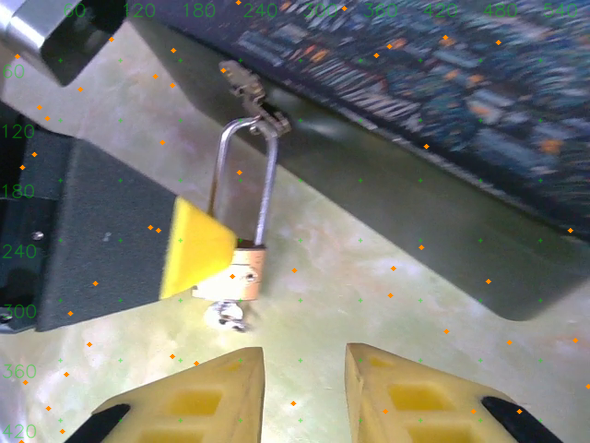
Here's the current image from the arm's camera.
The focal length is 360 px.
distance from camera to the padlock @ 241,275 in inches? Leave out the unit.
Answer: 6.0
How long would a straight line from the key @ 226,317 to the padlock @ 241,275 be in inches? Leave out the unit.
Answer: 1.3
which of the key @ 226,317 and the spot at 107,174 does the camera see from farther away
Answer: key @ 226,317
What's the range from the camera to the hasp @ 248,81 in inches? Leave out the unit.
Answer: 4.9
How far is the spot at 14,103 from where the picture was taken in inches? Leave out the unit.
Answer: 12.8
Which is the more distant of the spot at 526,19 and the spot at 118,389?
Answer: spot at 118,389
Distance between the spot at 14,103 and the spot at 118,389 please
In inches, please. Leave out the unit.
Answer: 11.6
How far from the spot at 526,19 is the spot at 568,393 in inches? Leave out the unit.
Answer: 4.9
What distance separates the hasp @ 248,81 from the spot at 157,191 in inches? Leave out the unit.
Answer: 1.9
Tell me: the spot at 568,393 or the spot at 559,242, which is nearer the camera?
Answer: spot at 559,242
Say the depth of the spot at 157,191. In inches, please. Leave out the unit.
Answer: 4.5
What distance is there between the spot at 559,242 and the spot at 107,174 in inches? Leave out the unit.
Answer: 4.7
